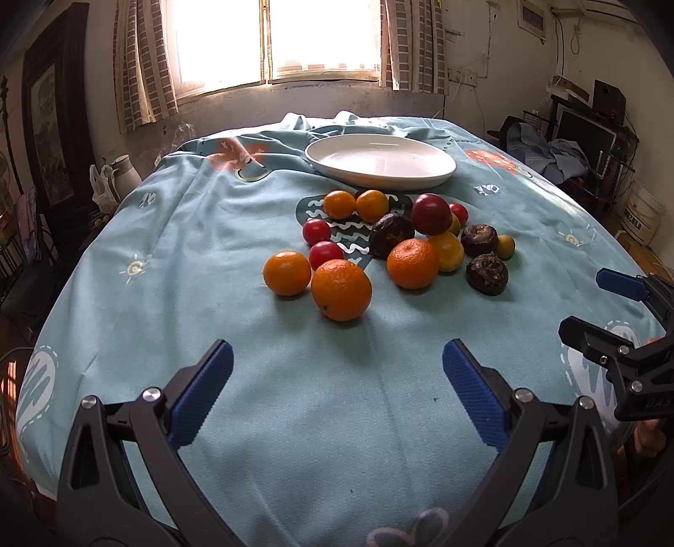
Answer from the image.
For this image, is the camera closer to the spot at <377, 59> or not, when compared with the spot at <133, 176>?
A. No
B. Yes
A
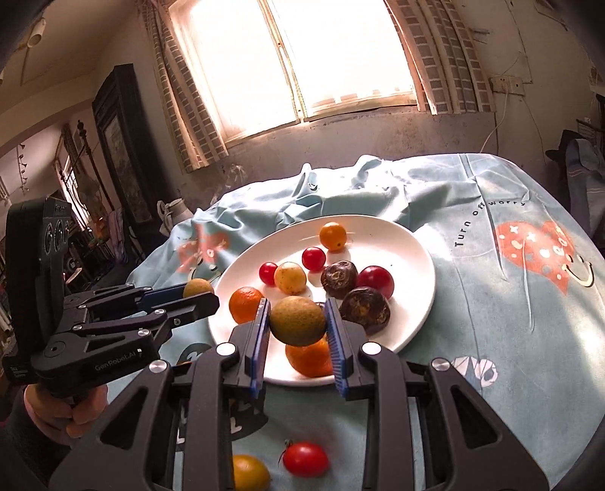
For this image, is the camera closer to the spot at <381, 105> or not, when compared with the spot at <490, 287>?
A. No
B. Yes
A
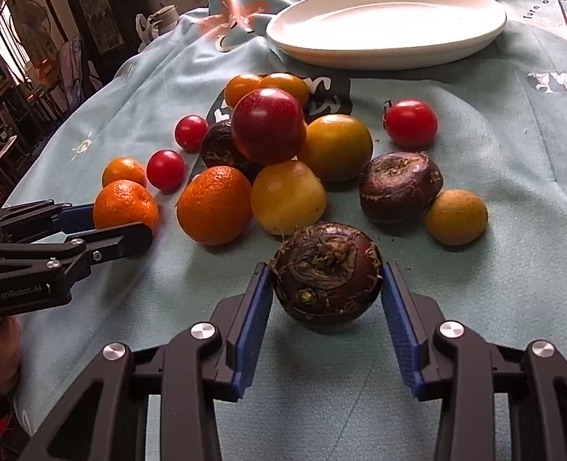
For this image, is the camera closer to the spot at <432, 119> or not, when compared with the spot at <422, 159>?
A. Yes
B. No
B
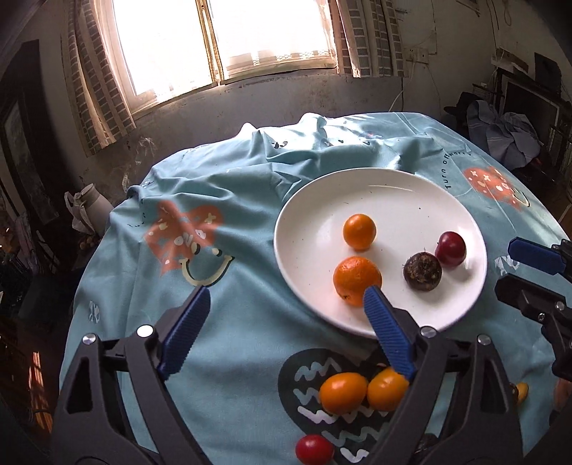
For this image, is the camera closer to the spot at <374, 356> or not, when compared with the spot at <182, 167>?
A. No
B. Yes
B
